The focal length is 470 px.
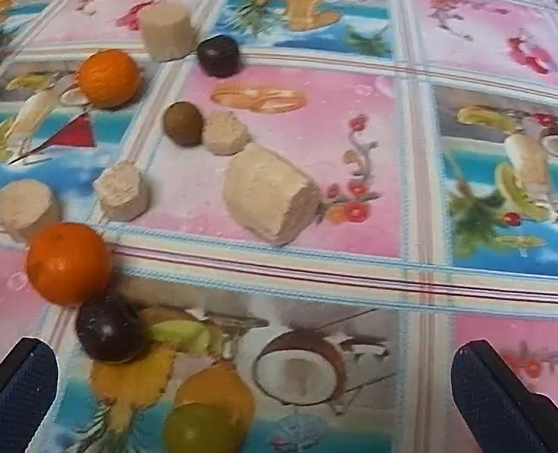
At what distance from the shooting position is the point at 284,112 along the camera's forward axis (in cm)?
24.8

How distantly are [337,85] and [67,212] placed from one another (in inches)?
6.44

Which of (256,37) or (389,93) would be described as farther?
(256,37)

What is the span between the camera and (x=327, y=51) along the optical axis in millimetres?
283

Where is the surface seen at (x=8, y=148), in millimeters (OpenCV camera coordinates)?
(-155, -44, 236)

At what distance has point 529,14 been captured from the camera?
0.332 m

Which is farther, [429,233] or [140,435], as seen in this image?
[429,233]

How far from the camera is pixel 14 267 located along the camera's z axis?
0.190 metres

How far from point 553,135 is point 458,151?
0.070 metres

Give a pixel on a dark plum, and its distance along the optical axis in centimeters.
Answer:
(110, 329), 15.6 centimeters

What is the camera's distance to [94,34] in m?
0.302

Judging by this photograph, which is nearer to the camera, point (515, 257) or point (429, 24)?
point (515, 257)

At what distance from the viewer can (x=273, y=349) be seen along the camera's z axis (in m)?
0.171

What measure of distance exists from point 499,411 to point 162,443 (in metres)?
0.113

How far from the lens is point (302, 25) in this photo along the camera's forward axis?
30.3 centimetres

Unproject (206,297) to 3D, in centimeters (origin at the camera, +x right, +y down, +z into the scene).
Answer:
(-2.9, 2.8, 18.4)

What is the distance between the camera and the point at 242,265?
193 mm

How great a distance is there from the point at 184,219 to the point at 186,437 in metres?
0.100
